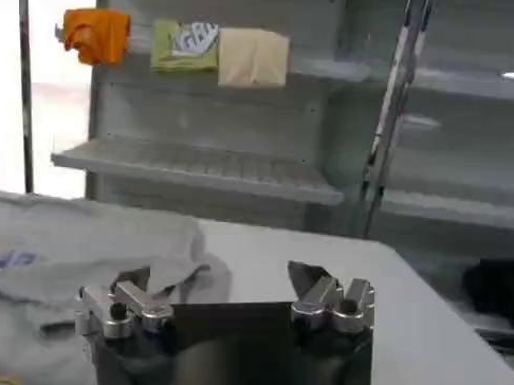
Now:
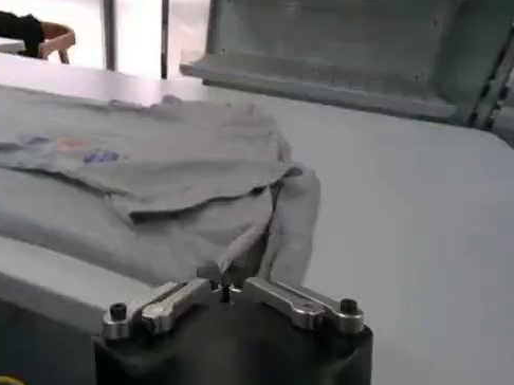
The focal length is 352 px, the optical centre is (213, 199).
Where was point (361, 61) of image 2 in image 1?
[250, 146]
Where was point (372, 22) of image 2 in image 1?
[256, 109]
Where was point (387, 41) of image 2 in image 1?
[272, 127]
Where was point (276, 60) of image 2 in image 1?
[165, 146]
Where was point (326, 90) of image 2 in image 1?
[217, 180]
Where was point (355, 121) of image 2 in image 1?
[244, 244]
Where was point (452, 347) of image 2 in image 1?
out of view
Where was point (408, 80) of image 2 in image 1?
[297, 164]
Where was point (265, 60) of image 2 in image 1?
[154, 147]
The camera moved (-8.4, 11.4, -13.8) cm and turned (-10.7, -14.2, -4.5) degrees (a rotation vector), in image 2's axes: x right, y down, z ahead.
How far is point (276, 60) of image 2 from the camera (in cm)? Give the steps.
Same point in image 1: (165, 146)
Lens distortion: small
Without the rotation = (165, 146) rotated by (10.7, 14.2, 4.5) degrees = (260, 76)
Disparity in x = 260 - 276 = -16 px
Pixels from centre = 260 - 213 = 47 px
Depth = (focal length · move right - pixels from centre · move ahead) / disparity = (352 · (-8.4) - 47 · (-13.8)) / (-16) = (-2956.8 - (-648.6)) / (-16) = -2308.2 / (-16) = 144.3 cm
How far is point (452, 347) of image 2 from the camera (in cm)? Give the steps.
Same point in image 1: out of view, so can't triangulate
Depth ≈ 19.5 cm
